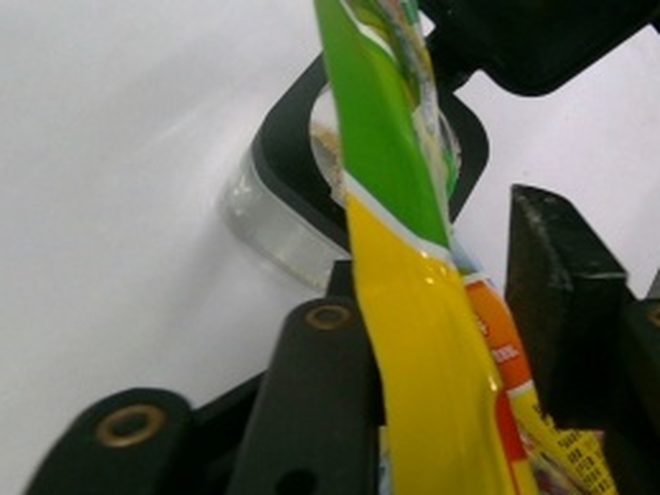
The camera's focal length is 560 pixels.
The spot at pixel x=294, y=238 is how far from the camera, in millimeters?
252

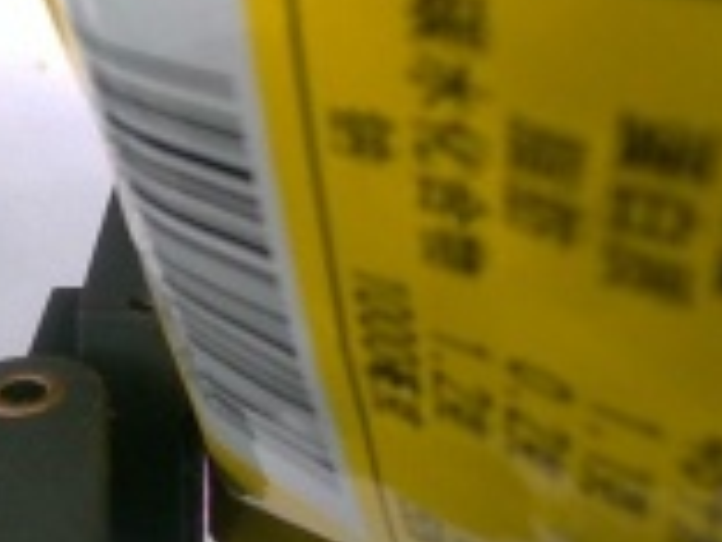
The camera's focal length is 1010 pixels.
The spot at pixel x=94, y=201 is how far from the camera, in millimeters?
229

